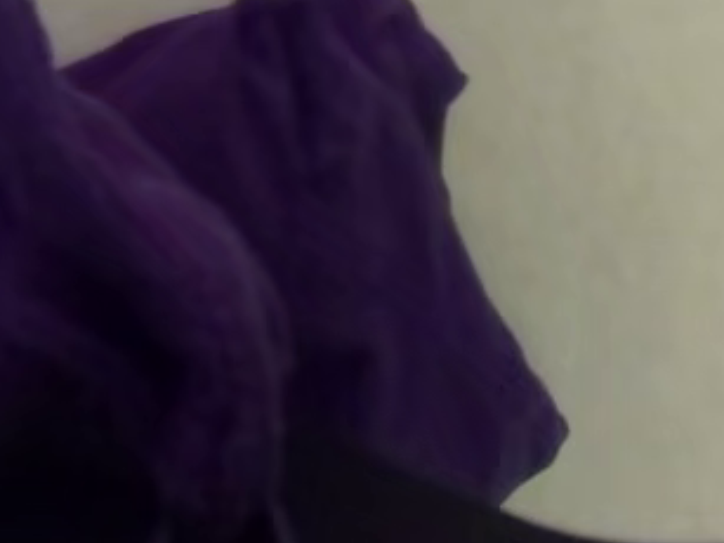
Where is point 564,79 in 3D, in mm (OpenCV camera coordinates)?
(74, -67, 281)

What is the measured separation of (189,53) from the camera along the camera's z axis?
199mm

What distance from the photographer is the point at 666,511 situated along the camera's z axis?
0.308 meters

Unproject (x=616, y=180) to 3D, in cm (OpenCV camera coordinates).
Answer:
(9.6, -3.2, 29.2)

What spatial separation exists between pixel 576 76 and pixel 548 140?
2.9cm

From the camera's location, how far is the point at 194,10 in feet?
0.721

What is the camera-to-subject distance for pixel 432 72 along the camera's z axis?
0.806 feet

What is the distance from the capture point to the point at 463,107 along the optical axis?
26.0 cm

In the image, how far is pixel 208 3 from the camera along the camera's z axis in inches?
8.73

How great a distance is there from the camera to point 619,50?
0.294 metres

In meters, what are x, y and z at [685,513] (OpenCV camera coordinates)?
(0.139, 0.101, 0.314)

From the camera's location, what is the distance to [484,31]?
0.869ft

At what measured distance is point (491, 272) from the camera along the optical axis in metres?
0.265
